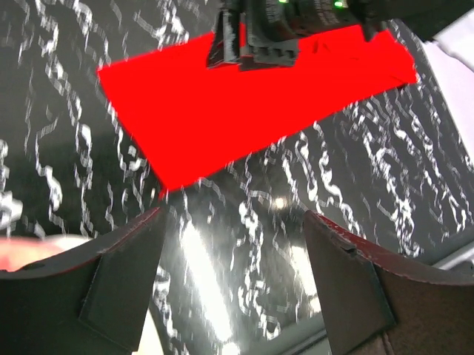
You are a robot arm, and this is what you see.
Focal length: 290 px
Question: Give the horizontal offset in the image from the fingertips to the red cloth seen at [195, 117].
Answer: About 67 millimeters to the left, I think.

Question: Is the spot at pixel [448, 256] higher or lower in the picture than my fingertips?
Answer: The spot at pixel [448, 256] is lower in the picture.

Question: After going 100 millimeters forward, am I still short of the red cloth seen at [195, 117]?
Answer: yes

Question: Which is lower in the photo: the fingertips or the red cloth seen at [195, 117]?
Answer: In the photo, the fingertips appear lower than the red cloth seen at [195, 117].

